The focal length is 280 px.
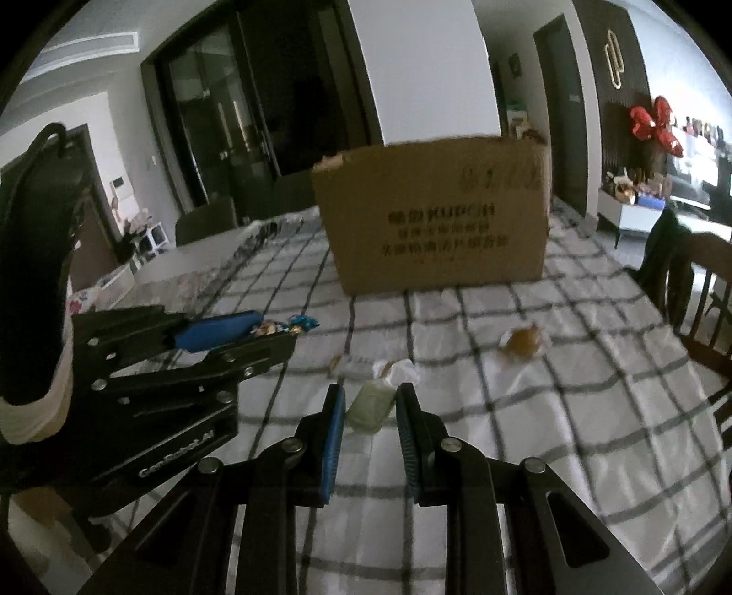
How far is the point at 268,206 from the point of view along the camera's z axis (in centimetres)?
166.6

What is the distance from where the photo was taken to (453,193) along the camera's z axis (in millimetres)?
228

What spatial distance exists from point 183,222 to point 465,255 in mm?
1087

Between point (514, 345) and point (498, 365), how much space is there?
2.2 cm

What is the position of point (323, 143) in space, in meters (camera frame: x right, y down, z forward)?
(-0.278, -0.998, 1.413)

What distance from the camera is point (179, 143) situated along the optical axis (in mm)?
1379

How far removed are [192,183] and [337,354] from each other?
6.812ft

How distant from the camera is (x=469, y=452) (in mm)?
72

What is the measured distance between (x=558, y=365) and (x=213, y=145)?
2.071 metres

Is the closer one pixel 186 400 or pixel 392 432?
pixel 186 400

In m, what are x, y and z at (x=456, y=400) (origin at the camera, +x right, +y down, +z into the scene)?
(0.060, 0.060, 0.187)

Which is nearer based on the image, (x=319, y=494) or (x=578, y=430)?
(x=319, y=494)

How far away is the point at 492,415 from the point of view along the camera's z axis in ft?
0.556

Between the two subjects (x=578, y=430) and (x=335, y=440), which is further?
(x=578, y=430)

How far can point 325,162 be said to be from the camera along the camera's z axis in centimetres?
27.6

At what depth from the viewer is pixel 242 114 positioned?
49.91 inches

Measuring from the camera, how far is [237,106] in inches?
48.59
